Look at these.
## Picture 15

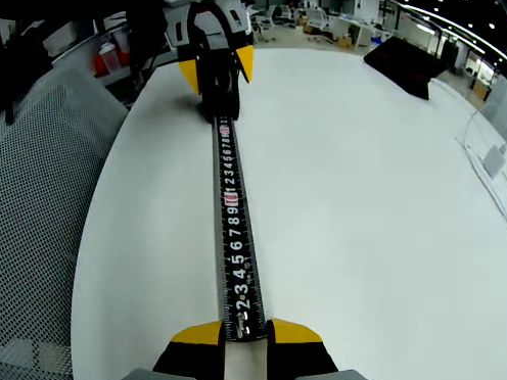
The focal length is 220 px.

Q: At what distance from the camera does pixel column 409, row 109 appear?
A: It's about 31 centimeters away.
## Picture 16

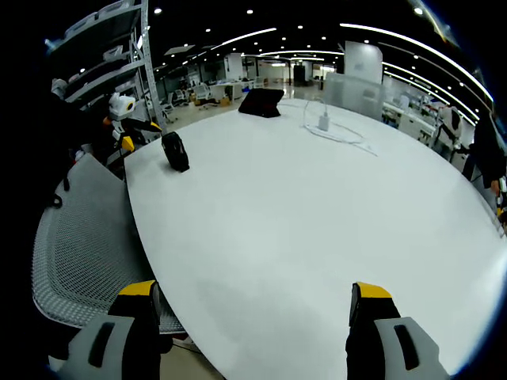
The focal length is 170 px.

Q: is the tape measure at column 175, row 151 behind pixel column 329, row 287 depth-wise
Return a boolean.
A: True
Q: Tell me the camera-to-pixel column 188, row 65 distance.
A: It's roughly 392 centimeters from the lens.
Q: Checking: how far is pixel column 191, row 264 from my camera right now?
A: Approximately 20 centimeters.
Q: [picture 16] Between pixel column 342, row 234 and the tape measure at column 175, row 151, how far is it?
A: My estimate is 38 centimeters.
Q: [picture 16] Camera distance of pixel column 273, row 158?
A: Maybe 38 centimeters.
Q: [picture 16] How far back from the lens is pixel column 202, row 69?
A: 421 centimeters from the camera.
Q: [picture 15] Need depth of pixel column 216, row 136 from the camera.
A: It's 23 centimeters away.
